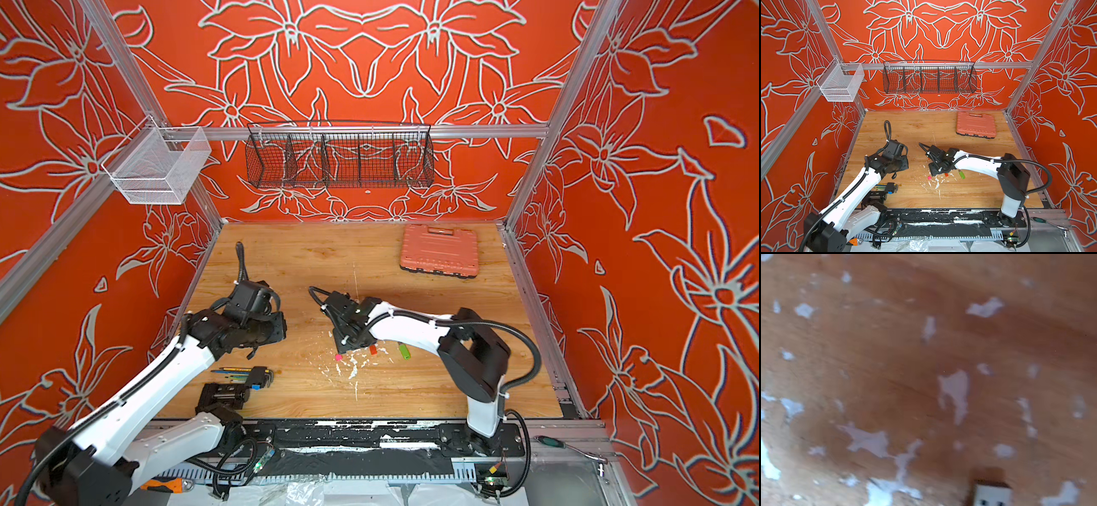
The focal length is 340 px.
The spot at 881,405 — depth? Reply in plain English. The camera is 0.131 m from the spot at 881,405.
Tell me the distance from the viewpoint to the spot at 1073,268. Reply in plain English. The depth is 0.137 m.
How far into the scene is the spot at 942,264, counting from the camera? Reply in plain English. Roughly 0.128 m.
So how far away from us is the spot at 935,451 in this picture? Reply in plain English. 0.138 m from the camera.
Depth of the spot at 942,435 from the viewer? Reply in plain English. I'd estimate 0.137 m.
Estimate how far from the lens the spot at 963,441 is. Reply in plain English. It's roughly 0.139 m from the lens.
